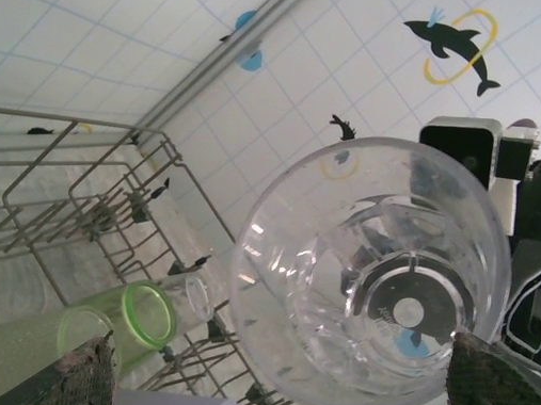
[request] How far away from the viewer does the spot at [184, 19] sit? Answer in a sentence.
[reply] The camera's distance to the spot at [184, 19] comes out to 0.625 m.
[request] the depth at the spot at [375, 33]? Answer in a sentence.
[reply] From the lens, the spot at [375, 33] is about 0.732 m away.
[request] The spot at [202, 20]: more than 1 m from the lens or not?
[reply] No.
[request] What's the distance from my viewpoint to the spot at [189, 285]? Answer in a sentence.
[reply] From where the picture was taken, the spot at [189, 285] is about 0.431 m away.
